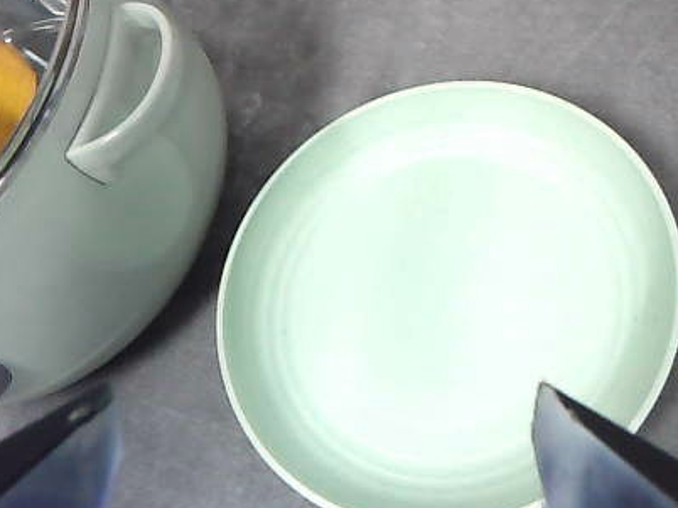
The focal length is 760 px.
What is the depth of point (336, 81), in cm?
41.4
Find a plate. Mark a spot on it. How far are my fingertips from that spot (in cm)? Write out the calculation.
Where the fingertips would meet: at (326, 402), depth ~ 13.4 cm
Plate: at (466, 245), depth ~ 34.5 cm
Ahead = object depth - fingertip depth = 34.5 - 13.4 = 21.1 cm
Right of the fingertips ~ 6.3 cm
Down from the fingertips ~ -3.1 cm
Total distance = sqrt(ahead**2 + right**2 + down**2) = sqrt(21.1**2 + 6.3**2 + (-3.1)**2) = 22.2 cm
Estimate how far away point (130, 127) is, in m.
0.284
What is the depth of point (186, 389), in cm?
37.8
